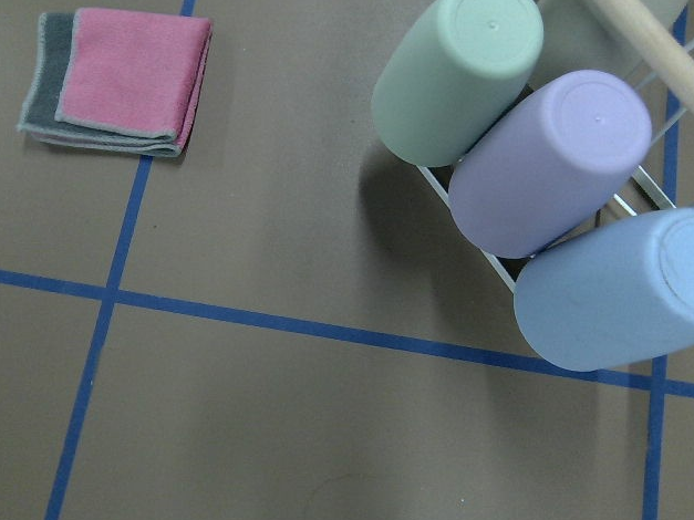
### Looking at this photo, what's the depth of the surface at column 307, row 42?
About 41.8 centimetres.

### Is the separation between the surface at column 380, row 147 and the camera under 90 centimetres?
yes

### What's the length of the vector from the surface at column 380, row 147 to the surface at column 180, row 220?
Somewhere around 16.4 centimetres.

